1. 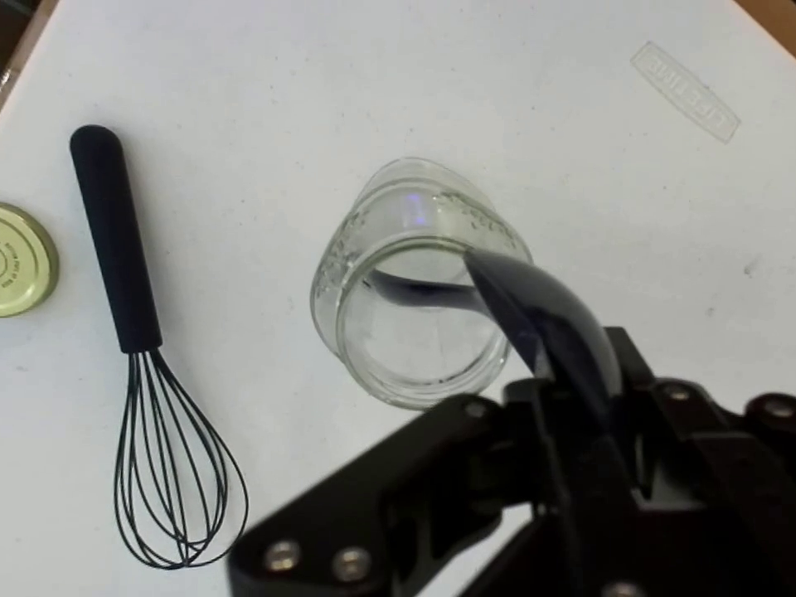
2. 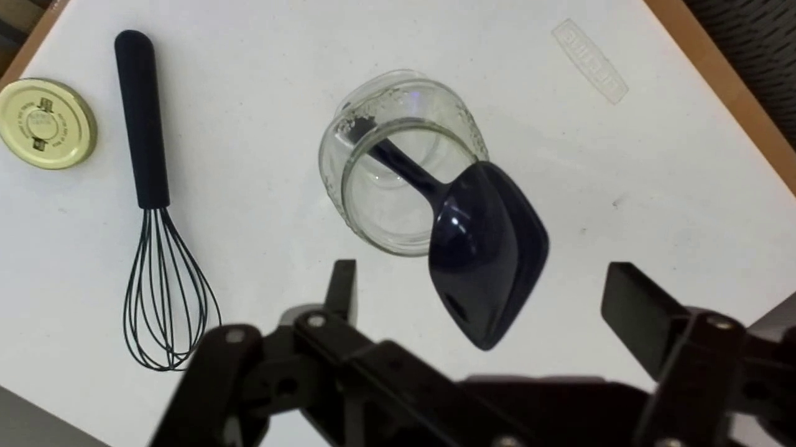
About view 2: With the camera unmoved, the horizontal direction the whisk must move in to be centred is right.
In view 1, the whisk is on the left.
